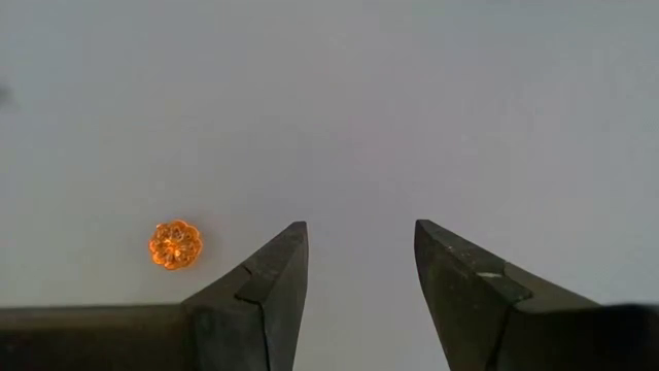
Distance (point (467, 277), point (177, 226)) (centimetres) ... 13.5
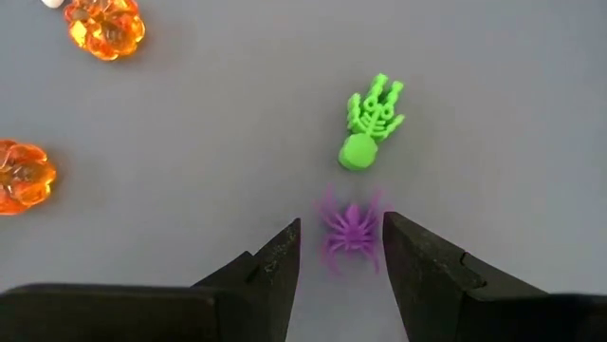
Distance (point (518, 59), point (566, 107)) (centimetres) ... 2.8
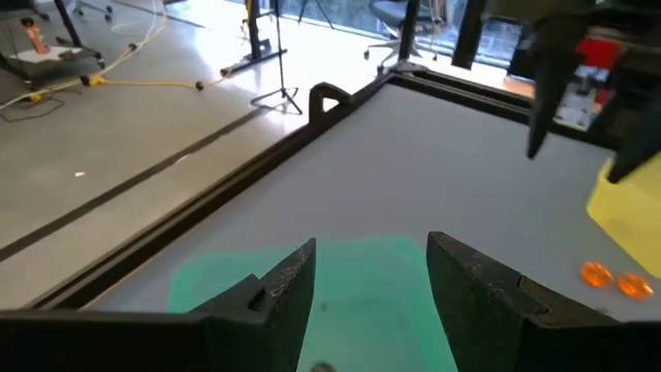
Distance (point (619, 40), point (193, 204)) (centimetres) ... 37.2
